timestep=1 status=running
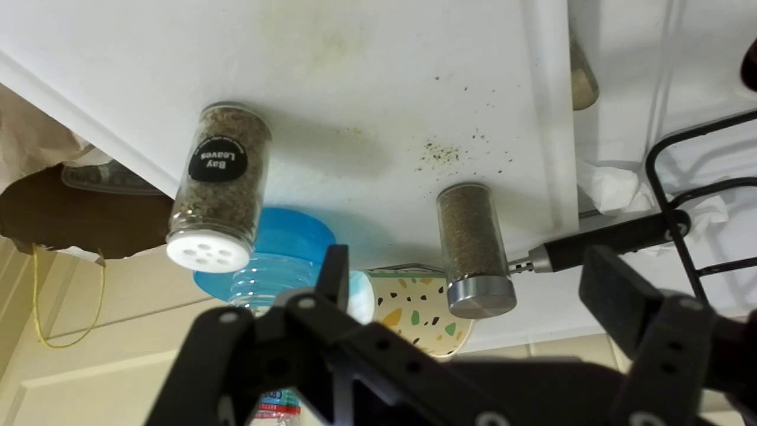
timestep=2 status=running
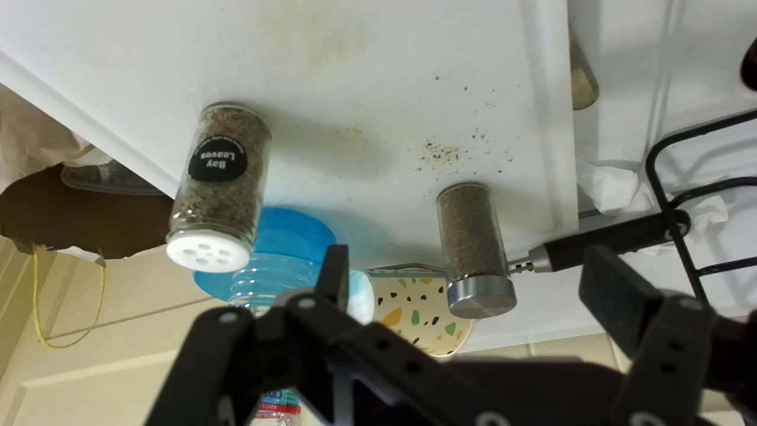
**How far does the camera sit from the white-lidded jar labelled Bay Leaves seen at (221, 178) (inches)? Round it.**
Roughly 9 in.

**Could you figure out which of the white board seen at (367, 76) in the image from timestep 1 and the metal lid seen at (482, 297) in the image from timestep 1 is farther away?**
The metal lid is farther.

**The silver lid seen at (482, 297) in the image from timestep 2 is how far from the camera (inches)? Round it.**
About 11 in.

